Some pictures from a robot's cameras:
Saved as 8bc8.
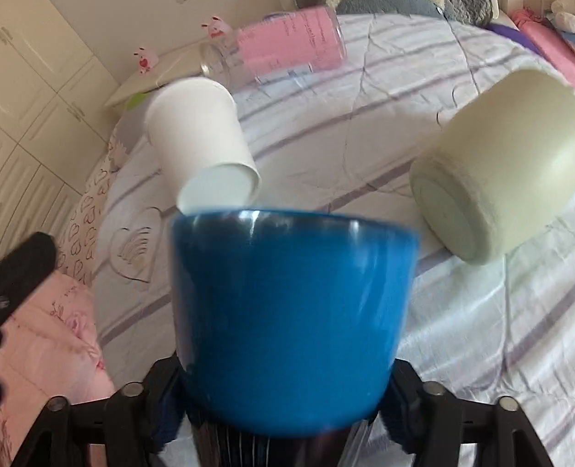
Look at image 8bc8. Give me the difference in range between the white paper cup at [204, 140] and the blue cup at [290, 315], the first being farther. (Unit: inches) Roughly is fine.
4
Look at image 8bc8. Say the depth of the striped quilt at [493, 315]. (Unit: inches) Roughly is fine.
4
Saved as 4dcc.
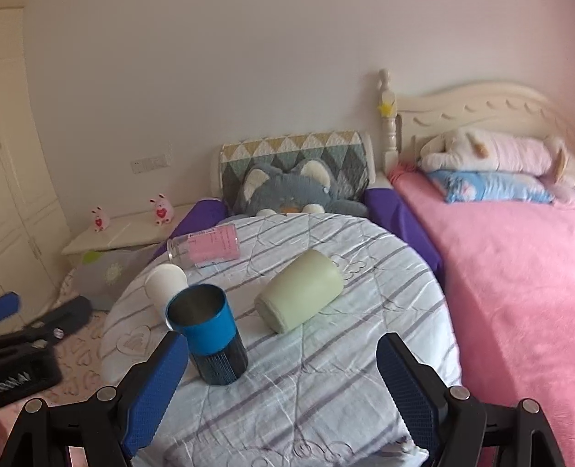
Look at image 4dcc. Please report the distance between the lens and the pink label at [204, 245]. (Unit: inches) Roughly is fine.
20
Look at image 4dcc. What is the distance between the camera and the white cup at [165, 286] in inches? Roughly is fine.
15
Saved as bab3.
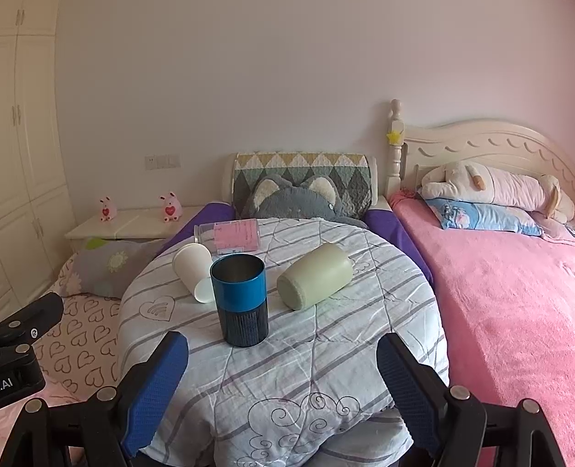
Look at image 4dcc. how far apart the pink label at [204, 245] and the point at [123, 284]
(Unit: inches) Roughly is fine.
34
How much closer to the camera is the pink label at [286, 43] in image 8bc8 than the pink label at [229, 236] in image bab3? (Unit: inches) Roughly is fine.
14
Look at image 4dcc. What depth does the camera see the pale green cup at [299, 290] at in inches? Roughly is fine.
14
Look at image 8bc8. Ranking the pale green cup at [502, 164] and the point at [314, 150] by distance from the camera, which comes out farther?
point at [314, 150]
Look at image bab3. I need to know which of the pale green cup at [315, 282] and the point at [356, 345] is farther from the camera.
pale green cup at [315, 282]
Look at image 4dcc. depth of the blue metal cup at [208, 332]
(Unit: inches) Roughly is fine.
10
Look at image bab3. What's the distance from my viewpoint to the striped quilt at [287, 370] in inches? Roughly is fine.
12
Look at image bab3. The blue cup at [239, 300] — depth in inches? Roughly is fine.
12
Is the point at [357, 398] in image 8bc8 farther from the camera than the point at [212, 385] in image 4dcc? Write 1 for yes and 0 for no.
0
